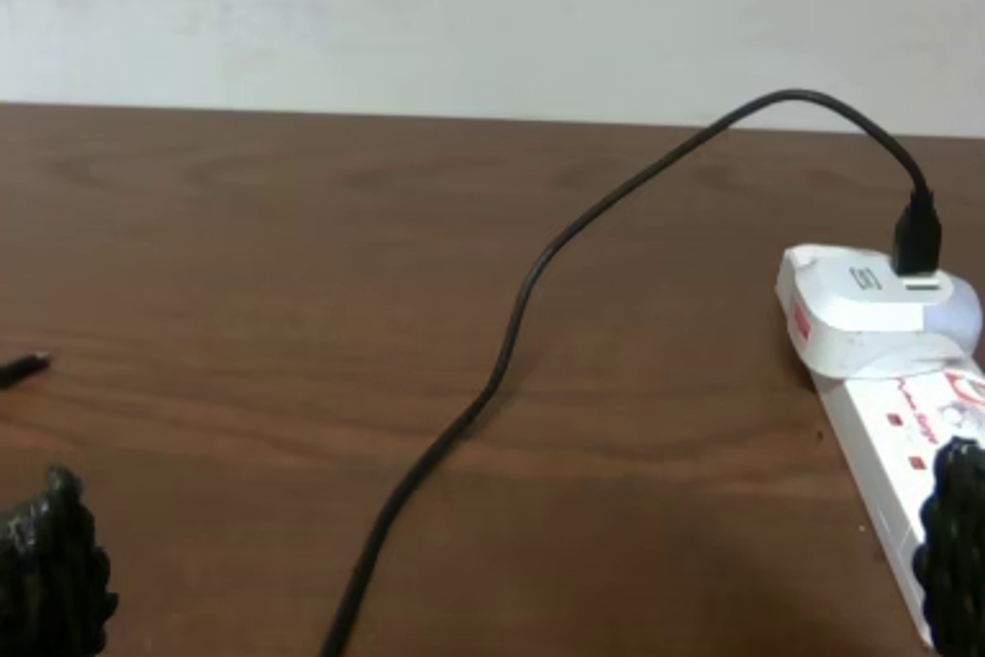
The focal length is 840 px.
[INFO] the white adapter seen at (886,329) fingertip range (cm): 27
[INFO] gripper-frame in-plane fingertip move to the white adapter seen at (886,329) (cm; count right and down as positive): 15, 9
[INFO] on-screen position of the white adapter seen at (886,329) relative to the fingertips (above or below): above
